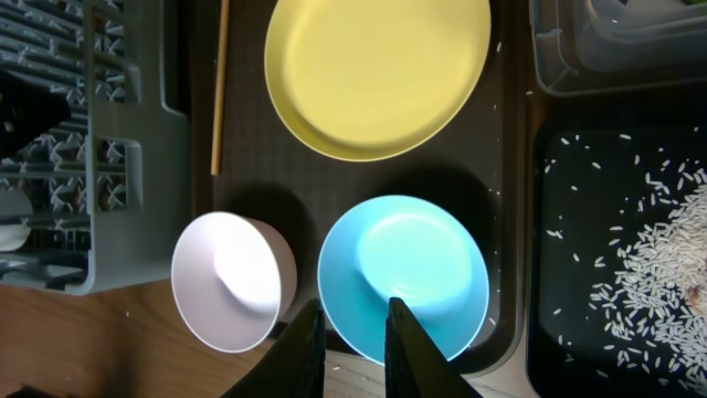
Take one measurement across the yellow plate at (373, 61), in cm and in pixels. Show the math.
True size: about 17.6 cm
Opposite edges: (266, 80), (477, 80)
Apparent size = 477 - 266 = 211 px
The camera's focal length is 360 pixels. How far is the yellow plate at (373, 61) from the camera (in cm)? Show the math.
Depth = focal length * true size / apparent size = 360 * 17.6 / 211 = 30.0 cm
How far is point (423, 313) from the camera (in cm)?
28.0
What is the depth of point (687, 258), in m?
0.218
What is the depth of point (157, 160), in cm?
34.1
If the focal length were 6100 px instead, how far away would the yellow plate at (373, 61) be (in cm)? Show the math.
Depth = focal length * true size / apparent size = 6100 * 17.6 / 211 = 508.8 cm
